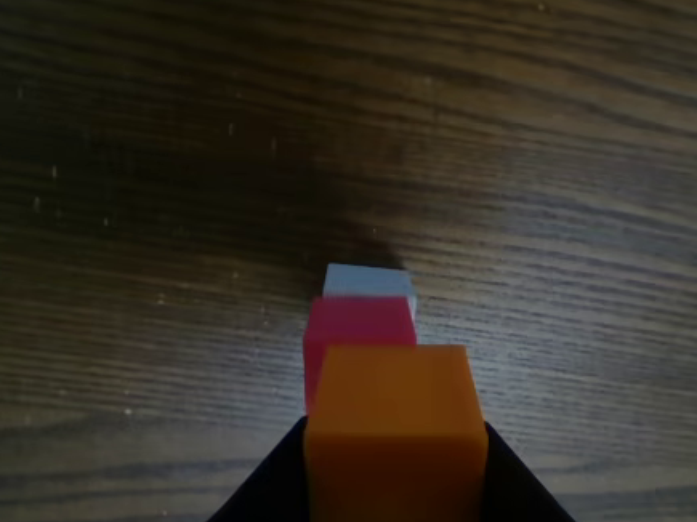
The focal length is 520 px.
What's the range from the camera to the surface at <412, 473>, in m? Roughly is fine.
Roughly 0.08 m.
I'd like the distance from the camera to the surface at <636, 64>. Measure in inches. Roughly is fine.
6 in or so.
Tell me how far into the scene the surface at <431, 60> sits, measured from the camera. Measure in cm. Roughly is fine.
15 cm.
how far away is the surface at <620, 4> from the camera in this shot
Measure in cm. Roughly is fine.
It's about 15 cm away.
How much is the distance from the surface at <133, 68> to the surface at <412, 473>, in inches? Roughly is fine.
About 5 in apart.
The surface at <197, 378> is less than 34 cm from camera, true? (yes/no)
Yes.
